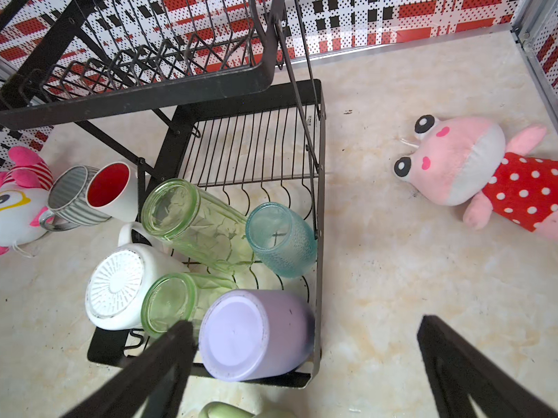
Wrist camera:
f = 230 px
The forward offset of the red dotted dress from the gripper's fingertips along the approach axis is 0.186 metres.
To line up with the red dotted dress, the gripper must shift right.
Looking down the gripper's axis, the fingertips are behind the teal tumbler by 0.153 metres.
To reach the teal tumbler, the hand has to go left.
